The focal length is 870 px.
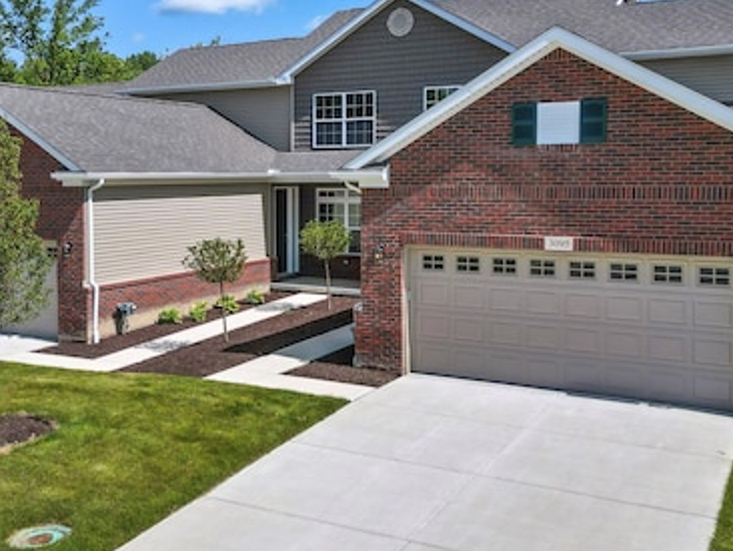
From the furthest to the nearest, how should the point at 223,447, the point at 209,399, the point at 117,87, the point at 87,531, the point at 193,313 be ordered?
1. the point at 117,87
2. the point at 193,313
3. the point at 209,399
4. the point at 223,447
5. the point at 87,531

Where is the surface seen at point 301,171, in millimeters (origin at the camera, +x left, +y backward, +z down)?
(1726, -22793, -2759)

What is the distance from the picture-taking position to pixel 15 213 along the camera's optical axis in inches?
439

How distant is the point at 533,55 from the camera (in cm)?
1286

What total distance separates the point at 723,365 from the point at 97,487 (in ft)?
28.0

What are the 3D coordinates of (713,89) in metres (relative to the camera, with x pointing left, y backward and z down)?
(-7.38, -19.31, -4.01)

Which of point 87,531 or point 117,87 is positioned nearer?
point 87,531

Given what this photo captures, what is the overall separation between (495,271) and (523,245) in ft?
2.60

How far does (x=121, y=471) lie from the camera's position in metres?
10.3

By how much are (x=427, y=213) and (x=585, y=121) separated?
2.78m

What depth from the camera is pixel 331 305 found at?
21.1m

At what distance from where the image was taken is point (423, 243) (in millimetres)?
14139

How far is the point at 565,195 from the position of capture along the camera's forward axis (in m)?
13.0

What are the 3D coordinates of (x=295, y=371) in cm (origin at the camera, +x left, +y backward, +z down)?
(122, -1485, 163)

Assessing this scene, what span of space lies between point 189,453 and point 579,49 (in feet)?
25.4

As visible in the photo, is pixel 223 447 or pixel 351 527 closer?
pixel 351 527

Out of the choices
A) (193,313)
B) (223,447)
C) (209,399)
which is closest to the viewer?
(223,447)

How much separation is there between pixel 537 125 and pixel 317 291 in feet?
36.7

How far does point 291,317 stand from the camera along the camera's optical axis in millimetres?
19831

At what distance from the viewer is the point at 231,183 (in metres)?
21.8

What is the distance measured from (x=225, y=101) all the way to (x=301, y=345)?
1139cm

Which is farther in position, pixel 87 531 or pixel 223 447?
pixel 223 447

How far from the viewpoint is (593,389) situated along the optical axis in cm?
1353
